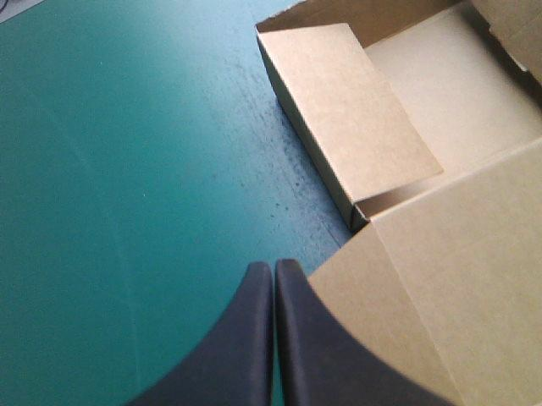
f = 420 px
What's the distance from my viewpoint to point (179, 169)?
approx. 17.9 inches
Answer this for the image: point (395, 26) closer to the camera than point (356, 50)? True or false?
false
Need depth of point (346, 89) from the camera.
approx. 14.3 inches
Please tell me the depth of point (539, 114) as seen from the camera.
approx. 15.9 inches
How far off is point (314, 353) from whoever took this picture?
approx. 2.8 inches
